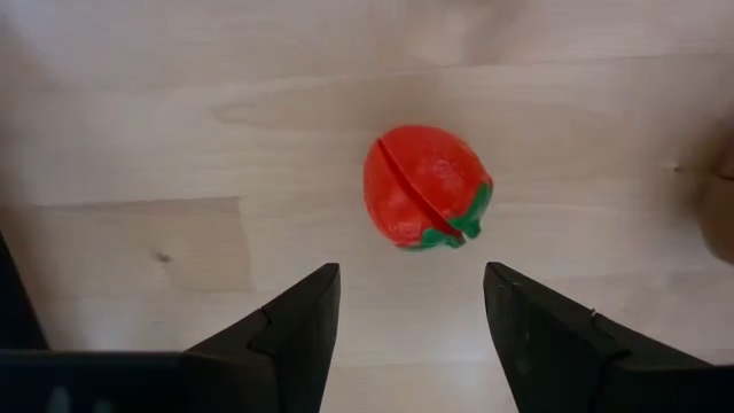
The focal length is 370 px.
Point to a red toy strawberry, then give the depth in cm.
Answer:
(424, 188), 11.5 cm

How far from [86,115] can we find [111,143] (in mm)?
14

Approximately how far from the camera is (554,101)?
0.143 m

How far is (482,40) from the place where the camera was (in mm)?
136

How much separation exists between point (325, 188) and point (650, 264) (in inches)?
5.96

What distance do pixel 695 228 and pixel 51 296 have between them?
297 mm

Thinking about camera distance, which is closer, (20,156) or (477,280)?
(477,280)

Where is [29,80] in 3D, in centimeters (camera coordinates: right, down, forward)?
(-13.1, -4.9, 14.1)

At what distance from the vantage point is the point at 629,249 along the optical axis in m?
0.165

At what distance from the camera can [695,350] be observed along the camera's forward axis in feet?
0.605

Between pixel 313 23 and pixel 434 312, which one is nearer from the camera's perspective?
pixel 313 23

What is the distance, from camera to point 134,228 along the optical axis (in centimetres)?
16.2

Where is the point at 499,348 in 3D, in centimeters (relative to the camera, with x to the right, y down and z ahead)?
(3.0, 3.2, 8.6)

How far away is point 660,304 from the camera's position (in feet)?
0.575

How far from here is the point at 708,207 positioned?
0.459 feet

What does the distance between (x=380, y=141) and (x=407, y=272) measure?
2.59 inches

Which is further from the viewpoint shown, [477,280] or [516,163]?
[516,163]

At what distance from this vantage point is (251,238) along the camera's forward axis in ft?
0.537
